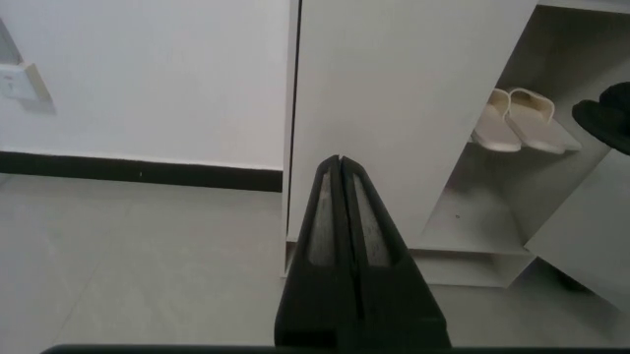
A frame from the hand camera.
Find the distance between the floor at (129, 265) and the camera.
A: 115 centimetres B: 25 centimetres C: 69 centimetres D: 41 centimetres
C
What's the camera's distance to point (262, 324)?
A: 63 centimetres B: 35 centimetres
A
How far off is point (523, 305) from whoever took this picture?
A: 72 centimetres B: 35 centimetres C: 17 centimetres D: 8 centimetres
A
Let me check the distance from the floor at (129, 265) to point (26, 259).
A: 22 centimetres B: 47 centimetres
A
